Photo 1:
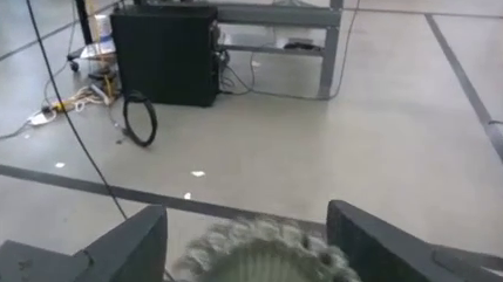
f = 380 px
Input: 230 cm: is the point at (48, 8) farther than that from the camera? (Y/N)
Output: Y
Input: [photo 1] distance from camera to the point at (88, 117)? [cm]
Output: 226 cm
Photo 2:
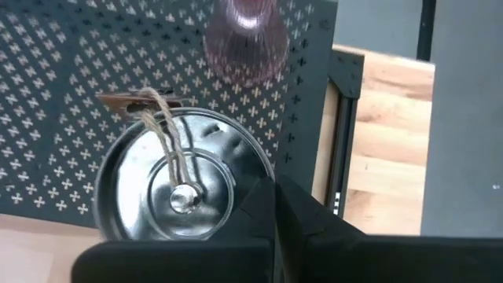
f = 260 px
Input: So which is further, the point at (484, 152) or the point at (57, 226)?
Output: the point at (484, 152)
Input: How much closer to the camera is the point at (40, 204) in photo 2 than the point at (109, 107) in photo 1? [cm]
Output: 219 cm
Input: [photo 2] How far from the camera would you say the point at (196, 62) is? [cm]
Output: 21 cm
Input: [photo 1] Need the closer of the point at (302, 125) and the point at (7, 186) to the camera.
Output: the point at (7, 186)
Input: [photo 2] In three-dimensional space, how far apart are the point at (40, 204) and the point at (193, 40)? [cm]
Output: 17 cm
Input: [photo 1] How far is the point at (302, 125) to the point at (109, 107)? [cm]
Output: 122 cm
